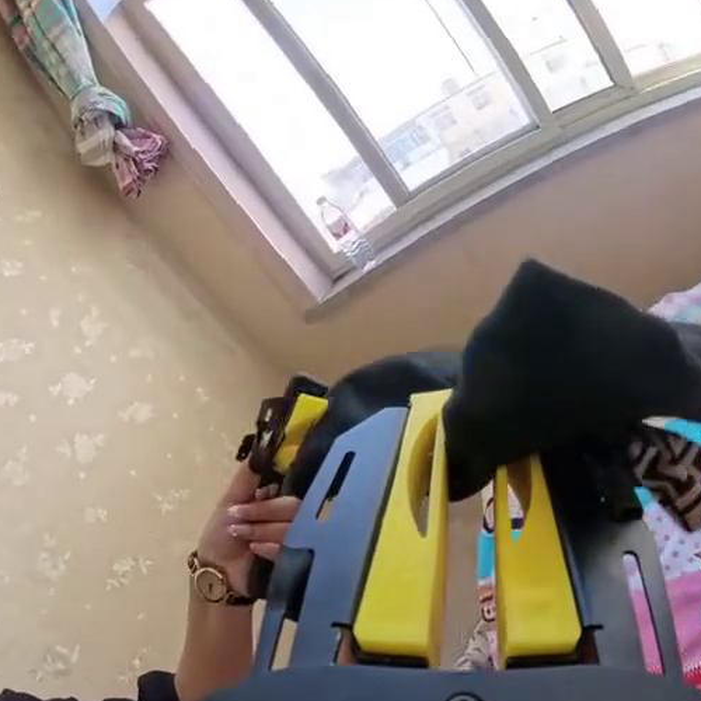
Prompt: Along the viewing direction, how far away is the surface at (274, 352)?
Response: 1376mm.

Prompt: For the surface at (689, 628) and the surface at (209, 403), whose distance to the camera is larger?
Response: The surface at (209, 403).

Prompt: what depth is the surface at (425, 84) at
Response: 1038mm.

Prompt: Between the surface at (351, 516) and the surface at (274, 352), how far is it?
Response: 1324mm.

Prompt: how far between the surface at (133, 568) and the surface at (689, 628)
Response: 949mm.

